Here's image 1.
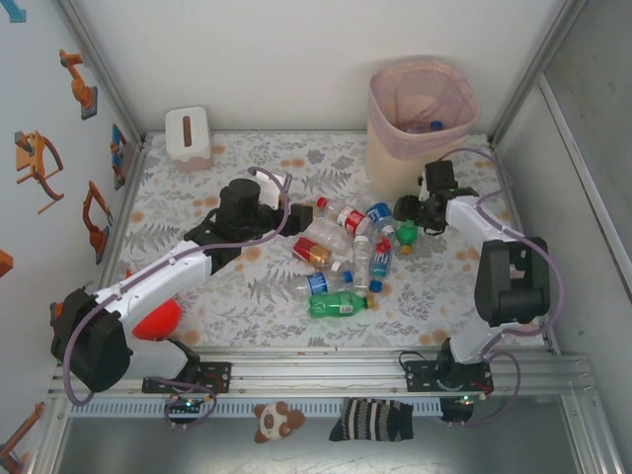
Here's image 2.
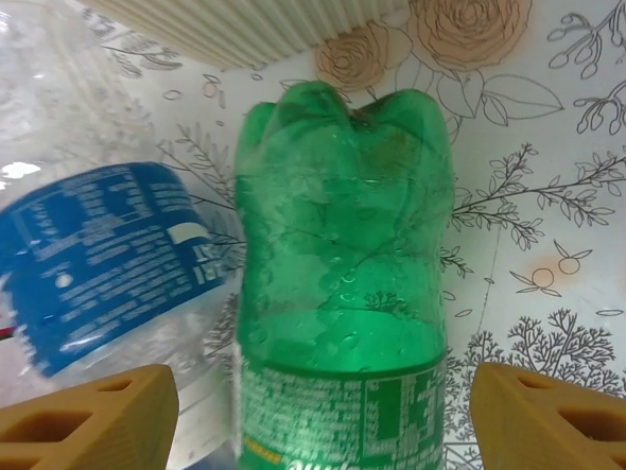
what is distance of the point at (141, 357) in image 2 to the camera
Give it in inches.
Roughly 5 in.
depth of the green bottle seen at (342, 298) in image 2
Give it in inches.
4 in or so.
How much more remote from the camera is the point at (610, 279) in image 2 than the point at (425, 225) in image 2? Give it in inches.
1 in.
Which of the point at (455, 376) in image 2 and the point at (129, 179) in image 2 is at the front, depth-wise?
That would be the point at (129, 179) in image 2.
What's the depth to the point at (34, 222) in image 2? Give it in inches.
Maybe 4 in.
